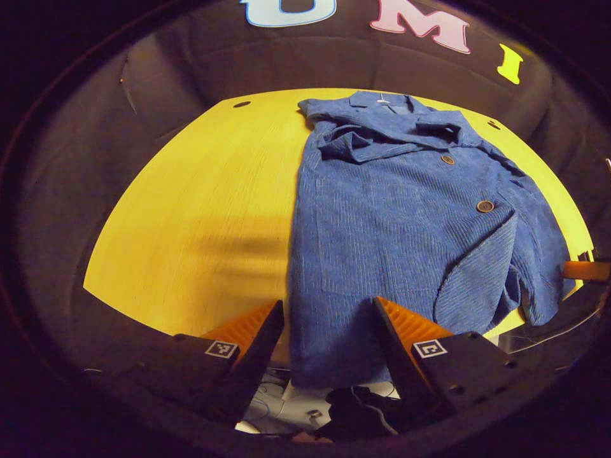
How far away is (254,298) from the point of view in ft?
0.536

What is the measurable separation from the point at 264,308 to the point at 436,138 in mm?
367

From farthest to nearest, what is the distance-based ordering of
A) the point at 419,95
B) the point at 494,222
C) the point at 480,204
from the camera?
the point at 419,95
the point at 480,204
the point at 494,222

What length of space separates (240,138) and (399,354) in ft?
1.390

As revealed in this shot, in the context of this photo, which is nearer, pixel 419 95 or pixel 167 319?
pixel 167 319

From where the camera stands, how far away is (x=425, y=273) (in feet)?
0.508

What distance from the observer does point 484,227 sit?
0.501 feet

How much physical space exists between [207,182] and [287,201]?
14.2cm

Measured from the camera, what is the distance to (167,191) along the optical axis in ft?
0.910

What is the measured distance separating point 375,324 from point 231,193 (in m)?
0.232

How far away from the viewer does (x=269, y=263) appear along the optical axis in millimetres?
182

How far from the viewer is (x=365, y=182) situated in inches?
8.97

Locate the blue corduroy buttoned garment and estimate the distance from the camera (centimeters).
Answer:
[401, 222], 18.9 centimeters

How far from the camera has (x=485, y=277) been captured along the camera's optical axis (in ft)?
0.429

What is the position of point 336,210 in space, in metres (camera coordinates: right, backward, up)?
(0.031, -0.206, 0.022)

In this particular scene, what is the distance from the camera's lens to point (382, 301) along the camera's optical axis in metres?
0.131

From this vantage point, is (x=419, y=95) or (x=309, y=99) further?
(x=419, y=95)

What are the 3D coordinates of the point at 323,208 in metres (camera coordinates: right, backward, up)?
(0.019, -0.209, 0.024)
